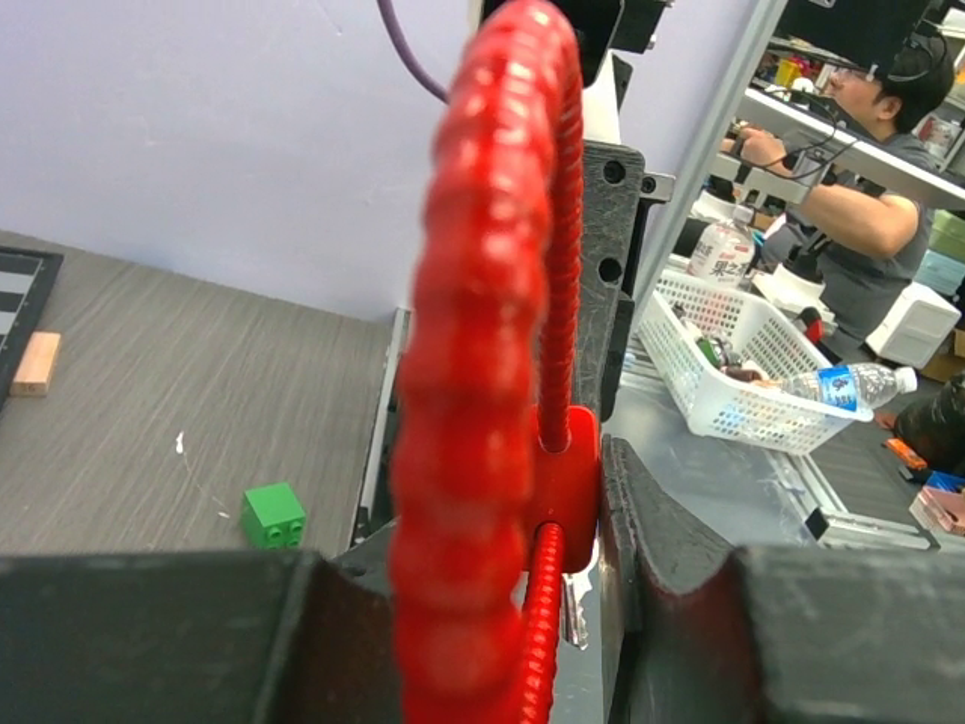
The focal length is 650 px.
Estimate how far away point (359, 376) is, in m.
0.713
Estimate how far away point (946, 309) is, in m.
3.849
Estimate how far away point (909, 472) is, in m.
2.916
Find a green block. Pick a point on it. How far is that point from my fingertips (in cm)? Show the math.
Where the fingertips would meet: pixel (545, 444), depth ≈ 14.9 cm
Green block: pixel (273, 516), depth ≈ 47.1 cm
Ahead = object depth - fingertip depth = 47.1 - 14.9 = 32.2 cm
Right of the fingertips ≈ -20.5 cm
Down from the fingertips ≈ 9.3 cm
Straight-line distance = √(ahead² + right² + down²) = √(32.2² + (-20.5)² + 9.3²) = 39.3 cm
